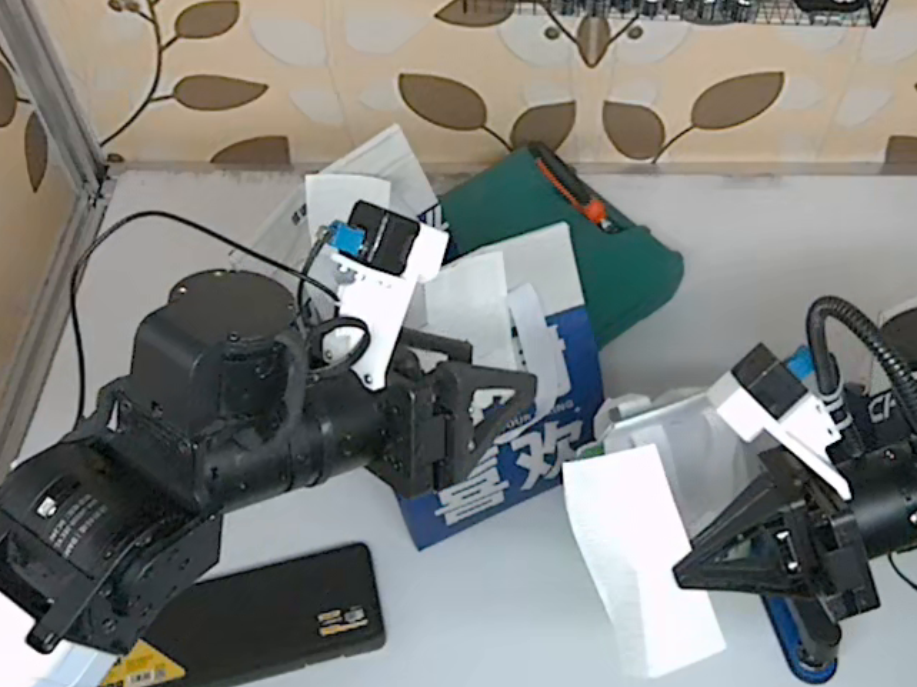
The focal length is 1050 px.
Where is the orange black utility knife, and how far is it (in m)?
(546, 159), 1.102 m
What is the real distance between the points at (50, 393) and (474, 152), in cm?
52.0
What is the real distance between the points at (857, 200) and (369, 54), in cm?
57.5
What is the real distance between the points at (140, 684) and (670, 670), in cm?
45.6
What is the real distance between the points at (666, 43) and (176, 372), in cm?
80.5
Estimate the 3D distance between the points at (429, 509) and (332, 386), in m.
0.385
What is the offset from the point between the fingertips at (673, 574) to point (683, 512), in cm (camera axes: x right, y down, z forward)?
0.5, -3.9, -0.8
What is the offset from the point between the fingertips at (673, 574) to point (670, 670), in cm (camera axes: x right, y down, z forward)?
0.0, 6.1, 1.1
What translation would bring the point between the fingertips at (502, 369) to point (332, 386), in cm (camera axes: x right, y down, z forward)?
-8.5, 0.1, -9.2
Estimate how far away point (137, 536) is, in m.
0.435
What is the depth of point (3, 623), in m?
0.427
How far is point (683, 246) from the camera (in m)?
1.124
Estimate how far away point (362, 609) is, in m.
0.876
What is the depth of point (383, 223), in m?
0.532
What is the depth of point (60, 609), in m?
0.424
